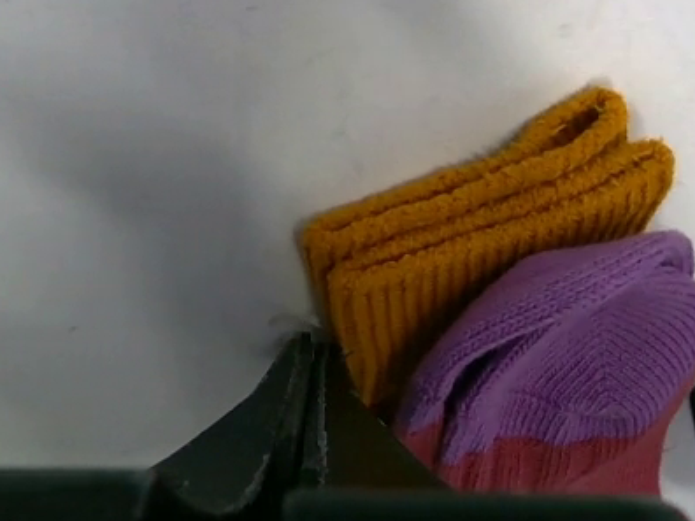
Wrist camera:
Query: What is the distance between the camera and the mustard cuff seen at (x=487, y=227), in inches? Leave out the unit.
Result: 5.3
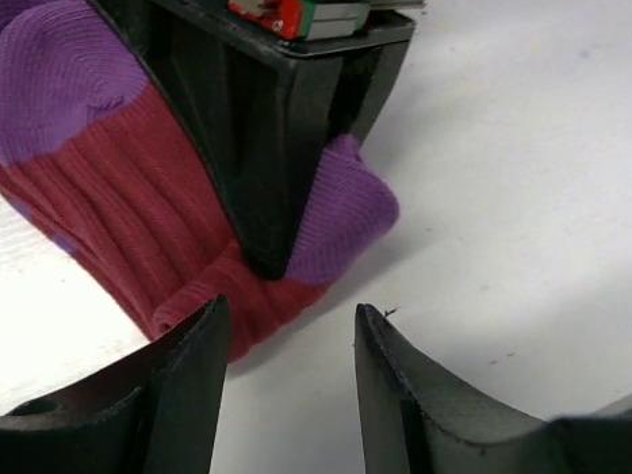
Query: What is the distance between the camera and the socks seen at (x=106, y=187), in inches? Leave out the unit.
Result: 6.9
